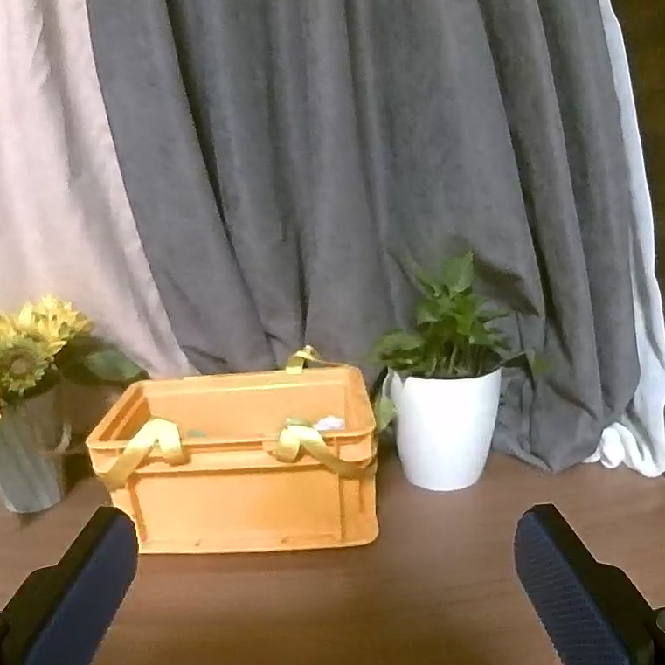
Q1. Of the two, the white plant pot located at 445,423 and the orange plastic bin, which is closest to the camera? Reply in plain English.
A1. Of the orange plastic bin and the white plant pot located at 445,423, the one nearer the lens is the orange plastic bin.

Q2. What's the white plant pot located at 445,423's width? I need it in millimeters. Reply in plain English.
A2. The width across the white plant pot located at 445,423 works out to 117 millimetres.

